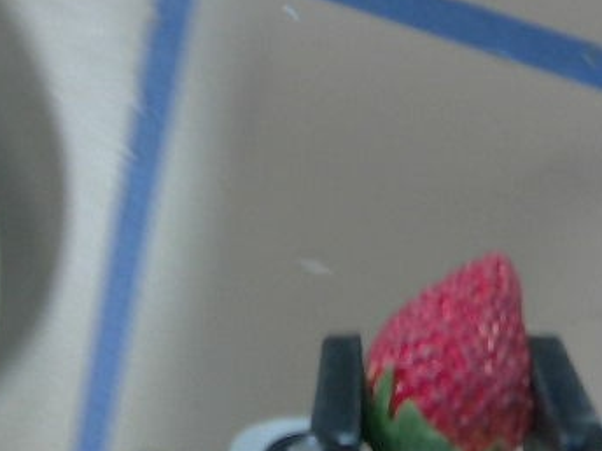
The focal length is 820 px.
Query: Tell me if the surface at column 200, row 388 is farther away than the surface at column 445, row 20. Answer yes or no.
Result: yes
Query: Tell me how far into the scene the surface at column 585, row 135 sits, measured from the camera.
Result: approximately 194 mm
Query: Compare the depth of the surface at column 322, row 280 and the surface at column 508, row 34. Which is farther?
Result: the surface at column 322, row 280
Query: The surface at column 471, row 69 is less than 100 mm from camera, true? Answer yes or no.
Result: no
Query: How far is the surface at column 265, row 275 from me, looking through this camera?
Result: approximately 222 mm
Query: Not the pixel distance, the real one: how far is the surface at column 471, row 69 from the surface at column 508, row 34?
Result: approximately 12 mm
Query: Calculate the distance from the surface at column 585, row 135 to the surface at column 322, row 280.
Result: approximately 78 mm
Query: How far is the surface at column 265, row 275 located from the surface at column 200, row 388?
Result: approximately 42 mm
